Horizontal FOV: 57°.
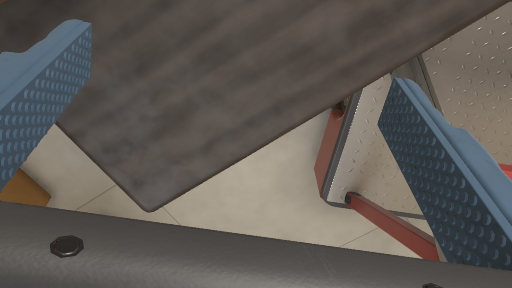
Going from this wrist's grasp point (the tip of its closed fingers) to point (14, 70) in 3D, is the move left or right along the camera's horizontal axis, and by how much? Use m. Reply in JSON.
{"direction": "left", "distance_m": 0.066}

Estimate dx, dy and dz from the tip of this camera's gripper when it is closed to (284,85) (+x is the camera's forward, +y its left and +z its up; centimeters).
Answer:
(27.9, -3.5, 3.1)

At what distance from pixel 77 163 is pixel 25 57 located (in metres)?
1.305

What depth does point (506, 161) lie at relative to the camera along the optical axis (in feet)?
3.835

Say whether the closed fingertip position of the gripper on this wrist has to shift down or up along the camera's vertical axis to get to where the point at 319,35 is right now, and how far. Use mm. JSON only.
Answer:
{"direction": "up", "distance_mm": 76}

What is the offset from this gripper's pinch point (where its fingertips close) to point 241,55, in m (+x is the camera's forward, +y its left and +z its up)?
(0.262, 0.009, 0.058)

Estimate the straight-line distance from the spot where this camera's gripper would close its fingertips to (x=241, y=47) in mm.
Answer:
266

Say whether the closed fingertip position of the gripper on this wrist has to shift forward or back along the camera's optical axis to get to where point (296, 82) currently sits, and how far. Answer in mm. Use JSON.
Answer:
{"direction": "forward", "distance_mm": 277}

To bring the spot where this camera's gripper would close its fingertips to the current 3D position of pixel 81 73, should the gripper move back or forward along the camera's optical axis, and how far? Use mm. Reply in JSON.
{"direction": "back", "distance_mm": 19}

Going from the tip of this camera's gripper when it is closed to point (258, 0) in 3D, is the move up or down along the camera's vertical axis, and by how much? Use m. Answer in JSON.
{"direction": "up", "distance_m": 0.104}

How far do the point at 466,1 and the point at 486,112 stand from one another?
739 millimetres

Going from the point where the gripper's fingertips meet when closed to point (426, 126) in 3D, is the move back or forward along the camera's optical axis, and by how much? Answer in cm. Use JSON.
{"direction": "back", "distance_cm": 3.8}

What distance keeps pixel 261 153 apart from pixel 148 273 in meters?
1.300

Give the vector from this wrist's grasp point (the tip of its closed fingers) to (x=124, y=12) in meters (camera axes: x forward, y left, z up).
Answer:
(0.238, 0.118, 0.094)

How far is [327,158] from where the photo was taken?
1.212 metres

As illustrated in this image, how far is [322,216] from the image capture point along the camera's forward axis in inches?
58.61

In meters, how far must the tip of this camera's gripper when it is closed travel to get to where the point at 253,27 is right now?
0.261

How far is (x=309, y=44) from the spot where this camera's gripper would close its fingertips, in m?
0.272

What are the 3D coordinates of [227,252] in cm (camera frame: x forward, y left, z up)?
(7.6, 0.5, -1.7)

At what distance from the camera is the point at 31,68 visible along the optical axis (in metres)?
0.146
